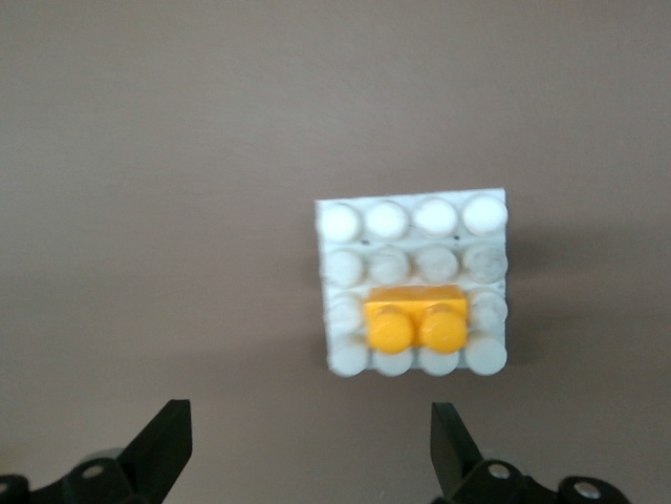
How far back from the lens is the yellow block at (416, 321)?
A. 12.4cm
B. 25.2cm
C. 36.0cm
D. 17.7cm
B.
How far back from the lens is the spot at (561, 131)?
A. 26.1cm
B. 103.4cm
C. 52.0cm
A.
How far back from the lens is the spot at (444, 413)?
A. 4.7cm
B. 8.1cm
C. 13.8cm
C.
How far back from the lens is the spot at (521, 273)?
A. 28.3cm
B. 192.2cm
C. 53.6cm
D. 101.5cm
A.
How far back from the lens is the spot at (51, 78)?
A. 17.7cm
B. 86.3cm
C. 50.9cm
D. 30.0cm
D.
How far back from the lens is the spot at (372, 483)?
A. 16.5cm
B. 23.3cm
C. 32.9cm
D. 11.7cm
C.
